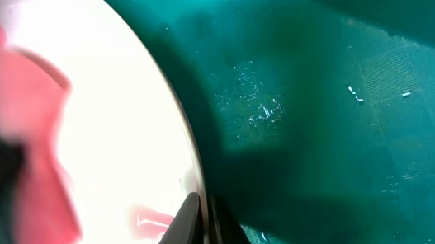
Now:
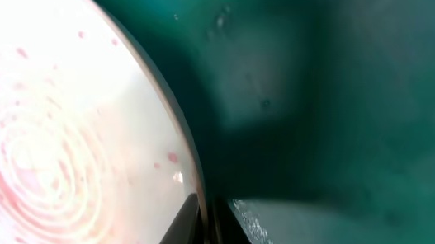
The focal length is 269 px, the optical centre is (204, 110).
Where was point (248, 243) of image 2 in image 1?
on the gripper
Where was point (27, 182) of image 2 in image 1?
out of view
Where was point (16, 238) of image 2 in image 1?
out of view
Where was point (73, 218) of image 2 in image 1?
out of view
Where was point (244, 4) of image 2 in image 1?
out of view
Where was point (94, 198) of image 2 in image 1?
out of view
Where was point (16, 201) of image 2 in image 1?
out of view
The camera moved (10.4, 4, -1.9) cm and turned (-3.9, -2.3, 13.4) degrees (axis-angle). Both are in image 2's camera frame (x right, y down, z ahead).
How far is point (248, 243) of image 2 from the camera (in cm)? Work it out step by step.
Same point in image 1: it moves with the camera, so can't triangulate
Estimated depth ~ 6.0 cm
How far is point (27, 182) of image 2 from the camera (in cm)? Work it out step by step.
Same point in image 1: out of view, so can't triangulate
Estimated depth ~ 12.2 cm
